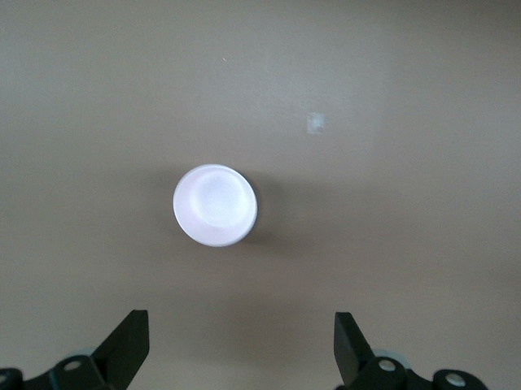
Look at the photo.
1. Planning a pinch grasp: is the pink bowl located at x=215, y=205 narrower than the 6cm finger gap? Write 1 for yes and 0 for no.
0
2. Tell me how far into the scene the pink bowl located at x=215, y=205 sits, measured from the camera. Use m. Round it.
Approx. 0.50m.
